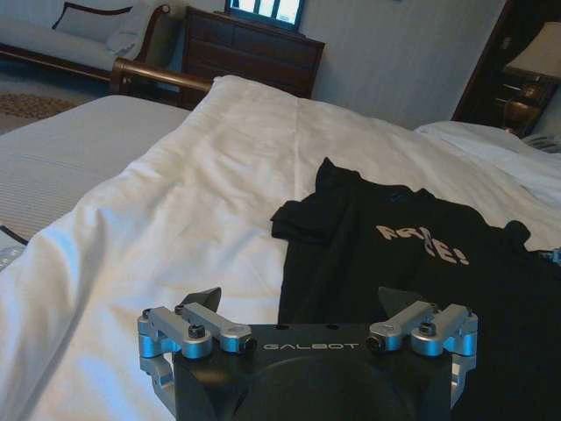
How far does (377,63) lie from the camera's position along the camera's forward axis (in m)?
3.41

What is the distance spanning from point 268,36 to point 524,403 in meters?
3.06

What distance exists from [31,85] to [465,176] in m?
3.28

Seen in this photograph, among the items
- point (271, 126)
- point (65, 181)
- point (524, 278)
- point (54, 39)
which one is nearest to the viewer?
point (524, 278)

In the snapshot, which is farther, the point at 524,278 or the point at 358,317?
the point at 524,278

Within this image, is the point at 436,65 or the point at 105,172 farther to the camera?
the point at 436,65

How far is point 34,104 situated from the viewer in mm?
2459

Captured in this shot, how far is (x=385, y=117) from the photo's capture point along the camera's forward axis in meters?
3.64

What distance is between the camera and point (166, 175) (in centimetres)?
54.7

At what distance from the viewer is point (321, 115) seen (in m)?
1.30

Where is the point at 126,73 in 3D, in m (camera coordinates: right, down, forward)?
(-0.727, -0.662, 1.606)

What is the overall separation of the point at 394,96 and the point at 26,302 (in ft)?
12.35

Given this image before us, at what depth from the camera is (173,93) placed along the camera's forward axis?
337.5 centimetres

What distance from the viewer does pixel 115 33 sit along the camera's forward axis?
9.635ft

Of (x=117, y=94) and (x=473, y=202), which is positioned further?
(x=117, y=94)

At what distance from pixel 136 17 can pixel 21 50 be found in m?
0.91

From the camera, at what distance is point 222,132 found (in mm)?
840

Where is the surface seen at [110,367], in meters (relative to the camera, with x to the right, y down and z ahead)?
(-0.140, 0.125, 0.279)

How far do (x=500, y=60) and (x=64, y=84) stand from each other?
3980mm

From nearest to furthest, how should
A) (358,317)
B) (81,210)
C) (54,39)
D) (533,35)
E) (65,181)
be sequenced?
(358,317) < (81,210) < (65,181) < (54,39) < (533,35)

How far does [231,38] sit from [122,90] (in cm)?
156.4

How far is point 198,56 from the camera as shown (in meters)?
2.93

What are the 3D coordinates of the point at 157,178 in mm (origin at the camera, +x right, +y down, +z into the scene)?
(-191, -56, 530)
